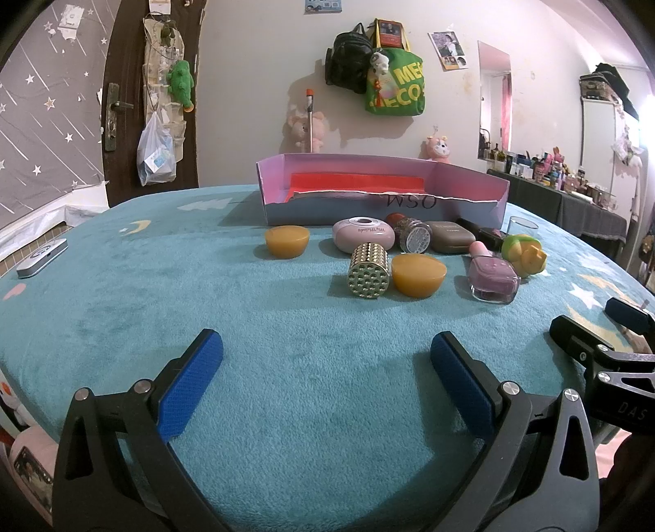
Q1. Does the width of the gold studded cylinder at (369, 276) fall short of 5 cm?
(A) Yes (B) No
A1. (A)

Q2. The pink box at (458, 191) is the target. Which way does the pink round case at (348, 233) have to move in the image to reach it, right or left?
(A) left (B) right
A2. (B)

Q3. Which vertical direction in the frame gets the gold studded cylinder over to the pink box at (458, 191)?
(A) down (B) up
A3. (B)

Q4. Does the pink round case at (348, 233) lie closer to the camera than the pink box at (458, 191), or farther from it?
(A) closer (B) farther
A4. (A)

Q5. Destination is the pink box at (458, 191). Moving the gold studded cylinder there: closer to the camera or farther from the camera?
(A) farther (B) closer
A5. (A)

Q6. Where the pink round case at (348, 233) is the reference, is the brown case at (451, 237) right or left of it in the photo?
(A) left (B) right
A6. (B)

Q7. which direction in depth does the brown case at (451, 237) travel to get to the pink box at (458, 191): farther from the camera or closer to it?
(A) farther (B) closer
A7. (A)

